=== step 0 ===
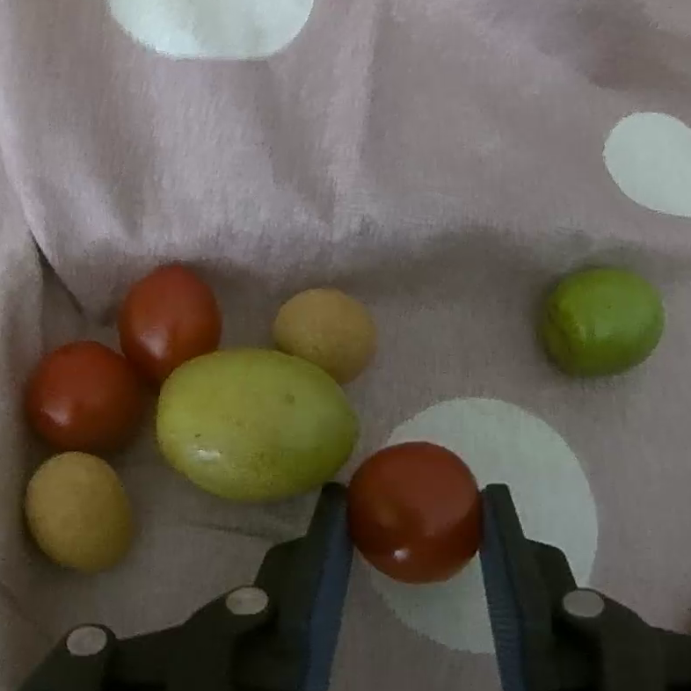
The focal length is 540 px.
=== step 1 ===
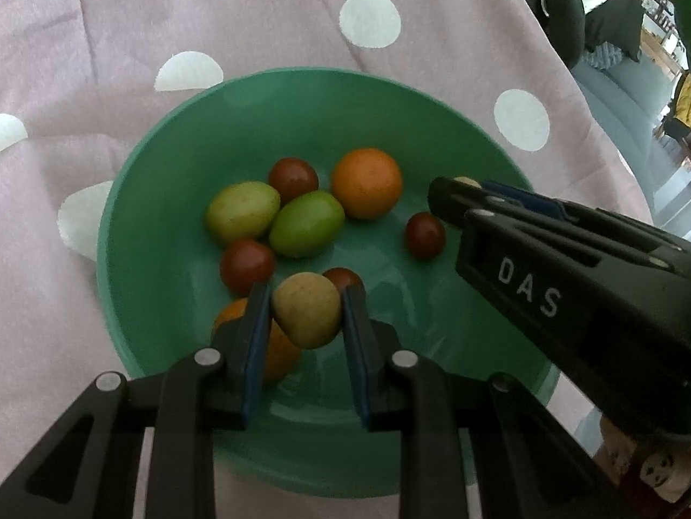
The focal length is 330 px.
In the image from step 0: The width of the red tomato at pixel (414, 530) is 2.8cm.
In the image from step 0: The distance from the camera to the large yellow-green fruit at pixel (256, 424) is 10.7cm.
